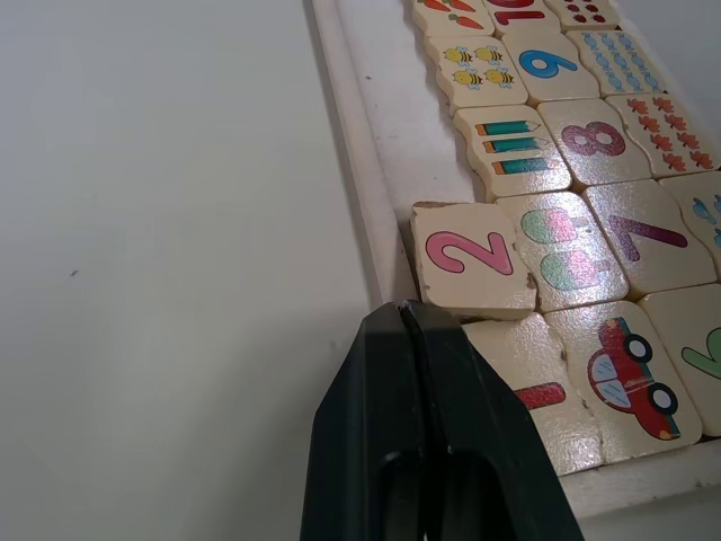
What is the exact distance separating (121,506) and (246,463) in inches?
1.00

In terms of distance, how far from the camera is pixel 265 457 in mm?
94

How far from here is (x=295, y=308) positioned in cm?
11.1

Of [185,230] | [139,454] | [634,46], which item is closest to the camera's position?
[139,454]

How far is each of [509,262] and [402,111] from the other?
0.065 meters

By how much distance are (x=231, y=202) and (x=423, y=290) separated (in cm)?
5.9

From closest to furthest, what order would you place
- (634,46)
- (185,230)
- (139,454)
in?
1. (139,454)
2. (185,230)
3. (634,46)

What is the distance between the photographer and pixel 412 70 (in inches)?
6.10

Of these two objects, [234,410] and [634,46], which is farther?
[634,46]

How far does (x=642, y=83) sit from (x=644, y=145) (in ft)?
0.109

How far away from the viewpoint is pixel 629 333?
11.0 cm

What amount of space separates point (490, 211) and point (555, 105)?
0.055m

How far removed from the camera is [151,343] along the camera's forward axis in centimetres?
10.3

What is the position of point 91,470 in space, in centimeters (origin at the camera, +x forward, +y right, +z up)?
(9.0, -5.6, -4.2)

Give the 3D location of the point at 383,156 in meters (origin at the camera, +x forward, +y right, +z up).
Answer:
(0.136, 0.007, 0.035)

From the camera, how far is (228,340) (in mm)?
105

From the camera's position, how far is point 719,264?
0.403 ft

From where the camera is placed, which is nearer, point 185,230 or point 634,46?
point 185,230

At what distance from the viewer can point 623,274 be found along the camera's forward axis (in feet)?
0.386

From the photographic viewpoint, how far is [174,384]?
0.326 feet

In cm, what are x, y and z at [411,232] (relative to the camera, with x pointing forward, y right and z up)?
(12.2, 1.4, 1.0)

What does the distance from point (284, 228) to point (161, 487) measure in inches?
2.66

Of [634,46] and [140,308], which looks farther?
[634,46]
